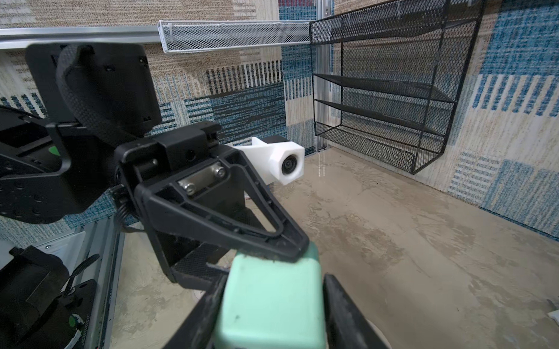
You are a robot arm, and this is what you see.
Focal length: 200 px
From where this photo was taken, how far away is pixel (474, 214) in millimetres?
approx. 437 millimetres

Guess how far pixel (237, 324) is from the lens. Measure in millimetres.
approx. 72 millimetres

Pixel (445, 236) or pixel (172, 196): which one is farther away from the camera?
pixel (445, 236)

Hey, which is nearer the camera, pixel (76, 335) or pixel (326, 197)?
pixel (76, 335)

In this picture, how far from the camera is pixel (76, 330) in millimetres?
approx. 297 millimetres

